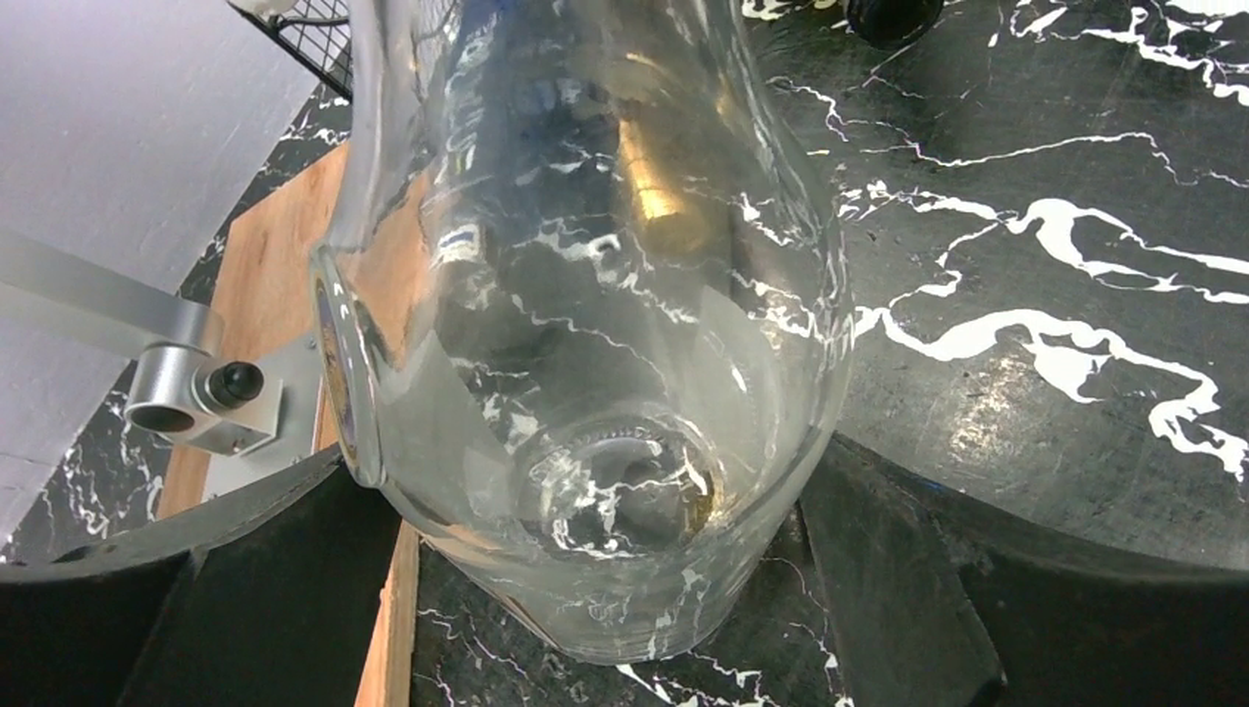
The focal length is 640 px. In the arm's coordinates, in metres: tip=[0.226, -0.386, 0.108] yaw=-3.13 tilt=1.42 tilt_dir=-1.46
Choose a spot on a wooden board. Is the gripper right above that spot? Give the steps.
Wooden board: at (262, 302)
Spot straight below the gripper: (738, 523)
Gap right in the image ≈ -0.321 m
Gap up in the image ≈ 0.191 m
Image right, in the arm's axes = (cos(yaw), sin(yaw)) = (cos(-3.13), sin(-3.13)) = (-1.000, -0.012)
Image up, in the arm's axes = (-sin(yaw), cos(yaw)) = (0.012, -1.000)
Move = gap right * image right + gap up * image up = -0.321 * (-1.000, -0.012) + 0.191 * (0.012, -1.000) = (0.323, -0.187) m
New position = tip + move = (0.226, -0.386) + (0.323, -0.187) = (0.549, -0.573) m
Distance to move = sqrt(0.323^2 + (-0.187)^2) = 0.373 m
Lined up (within 0.02 m)? 0.373 >= 0.02, so no
